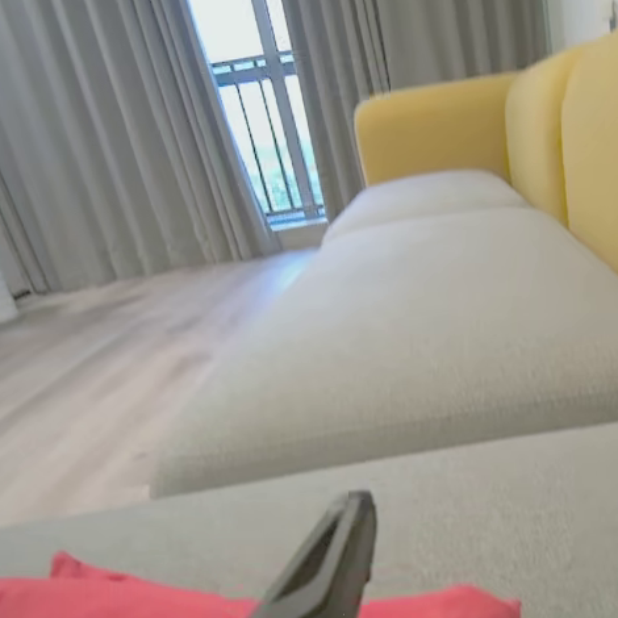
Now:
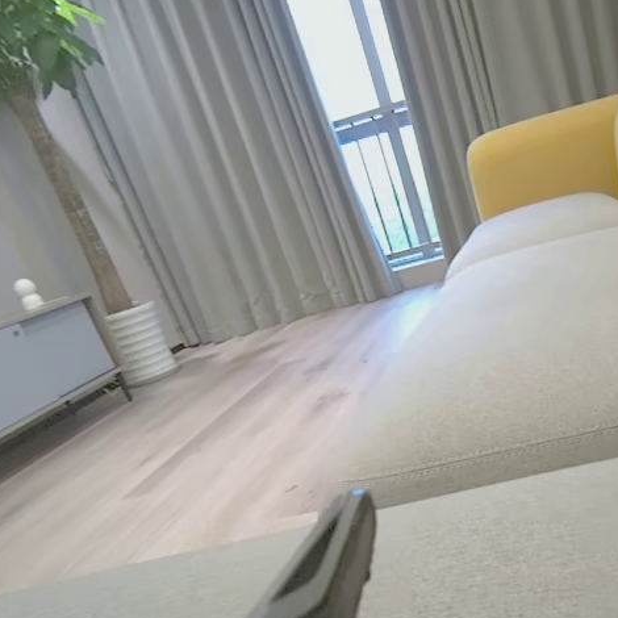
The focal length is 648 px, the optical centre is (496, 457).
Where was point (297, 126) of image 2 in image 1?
[171, 64]
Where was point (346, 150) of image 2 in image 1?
[225, 95]
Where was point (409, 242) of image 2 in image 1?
[291, 201]
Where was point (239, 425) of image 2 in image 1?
[88, 385]
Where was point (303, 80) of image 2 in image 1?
[179, 15]
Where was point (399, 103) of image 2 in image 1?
[285, 51]
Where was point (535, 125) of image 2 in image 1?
[426, 94]
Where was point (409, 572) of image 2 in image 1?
[218, 561]
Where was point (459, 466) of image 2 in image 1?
[303, 446]
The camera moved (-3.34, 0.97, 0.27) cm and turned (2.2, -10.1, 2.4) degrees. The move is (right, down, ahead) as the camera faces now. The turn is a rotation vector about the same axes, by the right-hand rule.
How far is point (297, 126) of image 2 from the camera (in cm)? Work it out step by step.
In image 1: (171, 64)
Lens distortion: too large to triangulate
Estimated depth ~ 341.6 cm
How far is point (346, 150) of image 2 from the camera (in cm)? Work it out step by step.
In image 1: (225, 95)
Lens distortion: small
With the camera's turn undone = (225, 95) rotated by (-2.2, 10.1, -2.4) degrees = (342, 154)
Parallax in x = 342 - 346 = -4 px, too small to triangulate
Estimated depth ~ 357.2 cm
